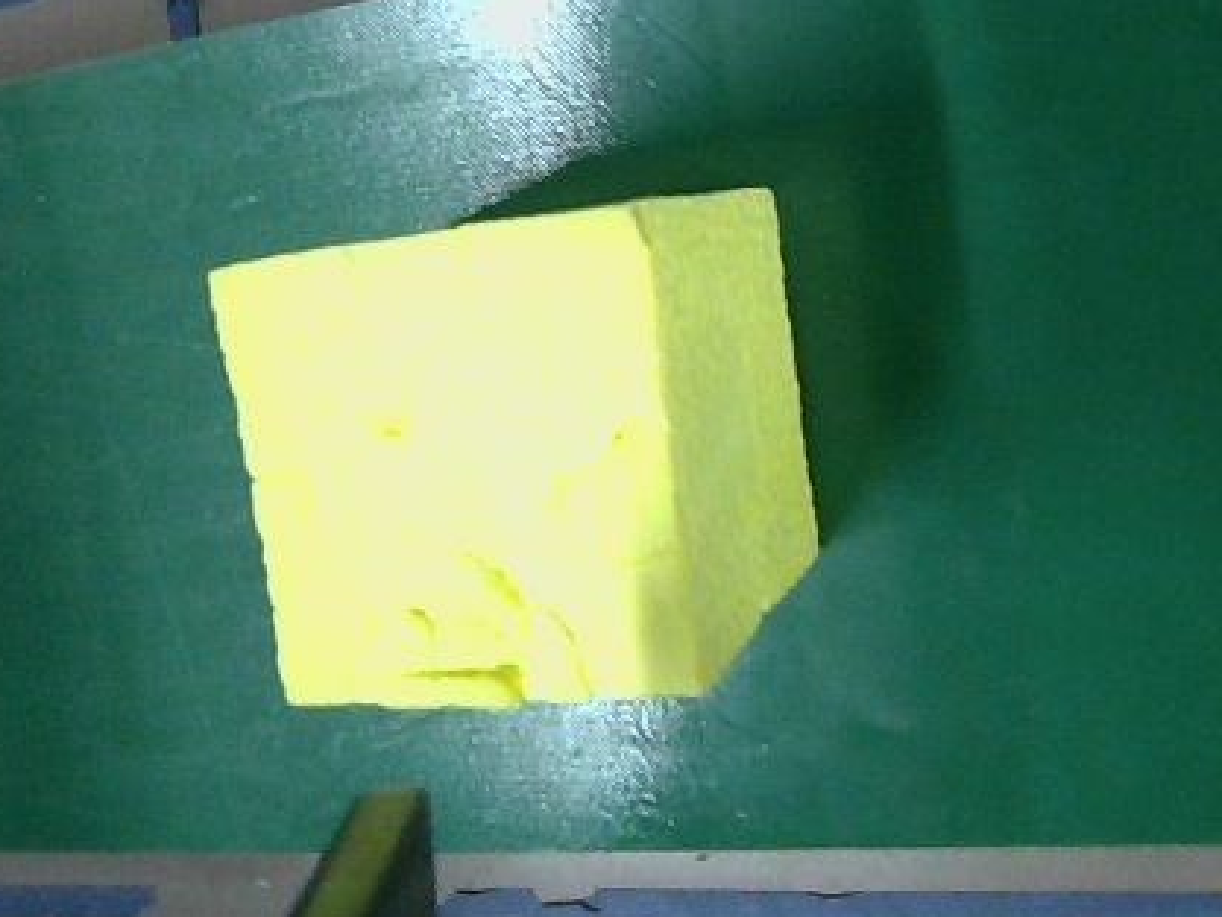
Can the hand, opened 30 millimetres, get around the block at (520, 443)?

No.

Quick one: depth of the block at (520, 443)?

162 millimetres.

